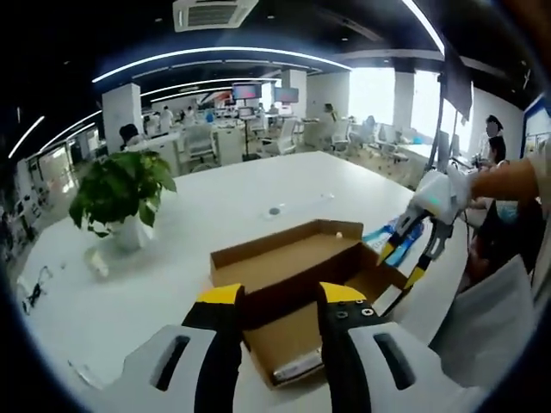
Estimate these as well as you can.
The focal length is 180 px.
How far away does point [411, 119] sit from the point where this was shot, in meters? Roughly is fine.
Point [411, 119] sits 3.41 m from the camera.

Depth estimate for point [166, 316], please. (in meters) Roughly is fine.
Seen from the camera, point [166, 316] lies at a depth of 0.27 m.

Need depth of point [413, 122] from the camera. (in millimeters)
Seen from the camera, point [413, 122] lies at a depth of 3405 mm.

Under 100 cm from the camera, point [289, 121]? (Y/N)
N

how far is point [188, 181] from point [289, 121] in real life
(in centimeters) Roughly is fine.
Straight-line distance, point [289, 121] to point [188, 181]: 208 cm.

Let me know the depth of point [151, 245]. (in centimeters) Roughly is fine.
From the viewpoint of this photo, point [151, 245] is 45 cm away.

